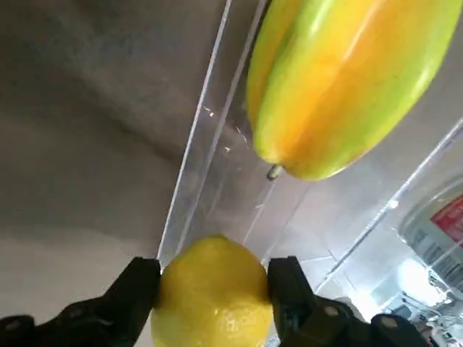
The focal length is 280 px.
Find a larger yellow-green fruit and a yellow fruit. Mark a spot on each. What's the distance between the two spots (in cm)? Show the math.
Larger yellow-green fruit: at (347, 80), depth ≈ 9.9 cm
Yellow fruit: at (213, 293), depth ≈ 11.9 cm
Offset across the image ≈ 9.7 cm
Depth offset = 11.9 - 9.9 = 2.0 cm
Distance = √(offset across the image² + depth offset²) = √(9.7² + 2.0²) = 9.9 cm
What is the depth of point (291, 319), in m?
0.10
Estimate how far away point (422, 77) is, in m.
0.09
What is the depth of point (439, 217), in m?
0.13
